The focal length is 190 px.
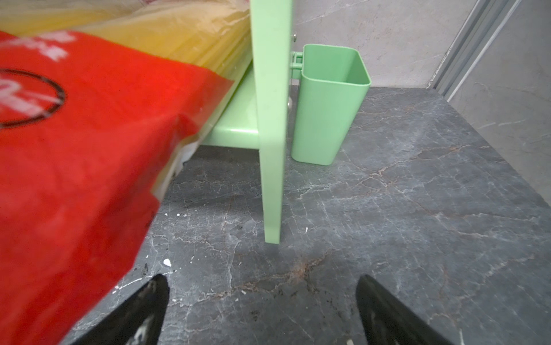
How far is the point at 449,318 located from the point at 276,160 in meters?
0.18

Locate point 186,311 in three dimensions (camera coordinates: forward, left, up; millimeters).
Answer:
(154, 61, -104)

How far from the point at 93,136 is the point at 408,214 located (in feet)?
0.83

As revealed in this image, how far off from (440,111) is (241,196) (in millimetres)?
359

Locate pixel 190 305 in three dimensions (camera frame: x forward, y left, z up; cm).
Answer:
(15.6, 5.9, -10.1)

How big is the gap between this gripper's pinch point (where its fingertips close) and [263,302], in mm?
79

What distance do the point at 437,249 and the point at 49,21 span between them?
33.5 centimetres

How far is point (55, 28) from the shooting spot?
0.11 metres

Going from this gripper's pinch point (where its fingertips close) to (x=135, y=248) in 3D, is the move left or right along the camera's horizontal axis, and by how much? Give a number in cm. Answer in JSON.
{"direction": "left", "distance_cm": 3.6}

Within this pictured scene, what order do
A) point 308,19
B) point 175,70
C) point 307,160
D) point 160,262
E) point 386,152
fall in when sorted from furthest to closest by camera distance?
point 308,19 → point 386,152 → point 307,160 → point 160,262 → point 175,70

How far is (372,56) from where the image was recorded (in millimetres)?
374

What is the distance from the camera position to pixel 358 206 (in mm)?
210

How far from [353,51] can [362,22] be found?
19.4 cm

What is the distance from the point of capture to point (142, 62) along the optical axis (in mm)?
65

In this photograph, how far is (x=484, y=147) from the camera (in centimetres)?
26.6

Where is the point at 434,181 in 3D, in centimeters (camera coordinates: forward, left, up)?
(23.0, -20.4, -1.0)

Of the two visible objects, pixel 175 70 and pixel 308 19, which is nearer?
pixel 175 70

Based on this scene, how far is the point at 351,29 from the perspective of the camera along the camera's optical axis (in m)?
0.35

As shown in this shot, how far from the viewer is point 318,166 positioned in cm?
24.8

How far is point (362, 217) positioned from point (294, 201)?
0.07m

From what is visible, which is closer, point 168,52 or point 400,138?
point 168,52

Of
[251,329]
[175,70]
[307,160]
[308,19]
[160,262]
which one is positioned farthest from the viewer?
[308,19]

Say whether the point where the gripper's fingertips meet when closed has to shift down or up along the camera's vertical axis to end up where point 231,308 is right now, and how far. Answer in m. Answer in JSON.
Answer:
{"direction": "down", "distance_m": 0.052}

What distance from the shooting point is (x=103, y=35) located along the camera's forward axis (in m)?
0.07

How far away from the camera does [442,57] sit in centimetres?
36.5

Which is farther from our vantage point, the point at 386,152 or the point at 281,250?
the point at 386,152

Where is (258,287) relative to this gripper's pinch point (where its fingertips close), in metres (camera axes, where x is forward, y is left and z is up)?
(0.069, 0.003, -0.041)
